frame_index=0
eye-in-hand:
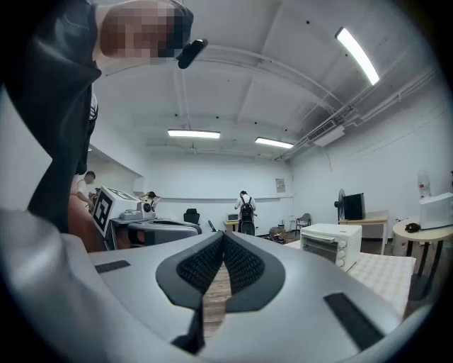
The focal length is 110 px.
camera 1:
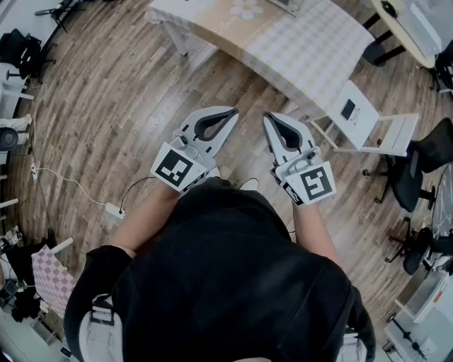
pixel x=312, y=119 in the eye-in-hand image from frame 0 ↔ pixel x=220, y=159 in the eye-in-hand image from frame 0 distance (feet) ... 10.5
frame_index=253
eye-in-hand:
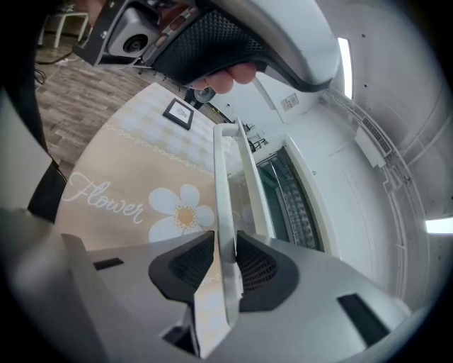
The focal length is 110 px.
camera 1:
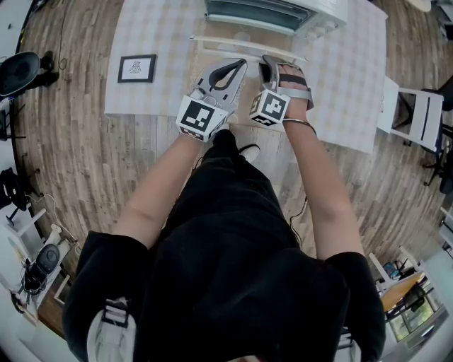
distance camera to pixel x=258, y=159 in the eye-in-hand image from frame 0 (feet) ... 13.3
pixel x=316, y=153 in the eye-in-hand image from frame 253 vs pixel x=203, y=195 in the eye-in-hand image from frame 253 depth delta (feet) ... 6.7
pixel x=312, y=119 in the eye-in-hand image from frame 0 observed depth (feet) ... 7.6
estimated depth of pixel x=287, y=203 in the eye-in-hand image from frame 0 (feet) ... 12.9
